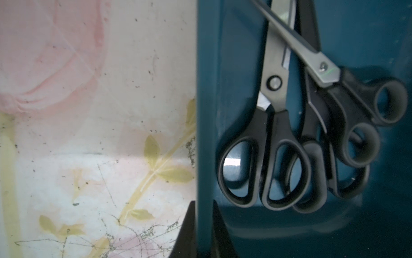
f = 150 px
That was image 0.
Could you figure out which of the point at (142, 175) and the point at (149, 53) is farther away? point at (142, 175)
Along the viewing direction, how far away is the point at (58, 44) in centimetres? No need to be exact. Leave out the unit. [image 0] 9
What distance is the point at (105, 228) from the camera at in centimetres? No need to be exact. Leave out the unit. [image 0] 14
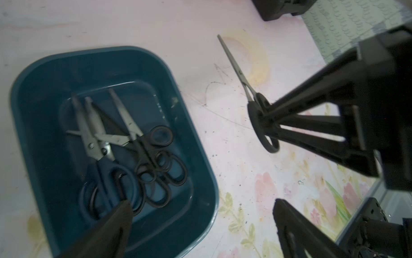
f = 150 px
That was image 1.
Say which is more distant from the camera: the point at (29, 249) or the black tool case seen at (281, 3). black tool case seen at (281, 3)
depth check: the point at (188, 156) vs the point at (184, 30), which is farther point at (184, 30)
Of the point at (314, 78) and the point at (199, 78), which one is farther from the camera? point at (199, 78)
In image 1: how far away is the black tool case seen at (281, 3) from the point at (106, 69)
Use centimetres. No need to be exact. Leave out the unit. 48
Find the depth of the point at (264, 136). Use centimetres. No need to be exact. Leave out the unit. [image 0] 11
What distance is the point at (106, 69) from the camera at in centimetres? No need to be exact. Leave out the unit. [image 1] 22
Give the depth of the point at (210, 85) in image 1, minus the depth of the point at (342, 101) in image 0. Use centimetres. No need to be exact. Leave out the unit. 21
